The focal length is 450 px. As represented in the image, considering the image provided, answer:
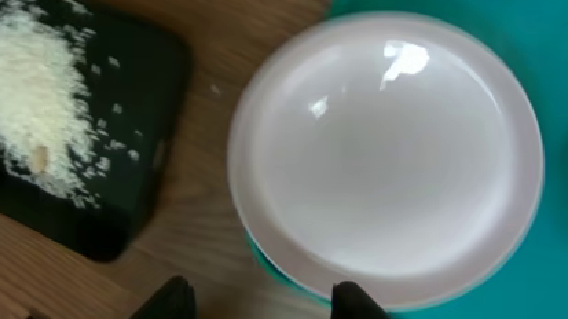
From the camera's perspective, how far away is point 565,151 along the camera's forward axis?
0.28 m

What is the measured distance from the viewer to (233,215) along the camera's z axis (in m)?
0.34

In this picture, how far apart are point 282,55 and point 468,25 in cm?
11.4

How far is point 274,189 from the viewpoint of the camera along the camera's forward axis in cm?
31.2

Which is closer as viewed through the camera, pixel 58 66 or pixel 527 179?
pixel 527 179

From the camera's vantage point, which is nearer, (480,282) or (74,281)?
(480,282)

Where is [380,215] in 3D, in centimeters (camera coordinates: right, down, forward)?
(6.4, 3.7, 30.6)

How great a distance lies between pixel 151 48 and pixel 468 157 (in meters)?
0.23

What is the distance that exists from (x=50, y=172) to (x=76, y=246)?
6.9cm

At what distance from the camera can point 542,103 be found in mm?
272

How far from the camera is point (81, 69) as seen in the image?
346mm

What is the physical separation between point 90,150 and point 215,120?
0.12 m

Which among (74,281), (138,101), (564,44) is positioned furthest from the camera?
(74,281)

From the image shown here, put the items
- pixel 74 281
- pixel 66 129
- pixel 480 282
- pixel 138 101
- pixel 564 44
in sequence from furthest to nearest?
pixel 74 281, pixel 66 129, pixel 138 101, pixel 480 282, pixel 564 44

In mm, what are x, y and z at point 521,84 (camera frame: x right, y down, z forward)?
(142, -45, 272)

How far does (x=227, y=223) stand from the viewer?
0.35 meters

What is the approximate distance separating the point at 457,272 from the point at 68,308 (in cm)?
33.7

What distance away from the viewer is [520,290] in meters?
0.30

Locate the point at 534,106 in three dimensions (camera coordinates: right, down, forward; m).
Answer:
(0.150, -0.032, 0.273)

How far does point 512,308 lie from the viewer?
11.96 inches

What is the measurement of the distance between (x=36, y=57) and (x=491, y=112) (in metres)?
0.34

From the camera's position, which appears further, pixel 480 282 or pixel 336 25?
pixel 480 282

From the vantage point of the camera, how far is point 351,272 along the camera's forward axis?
1.047ft
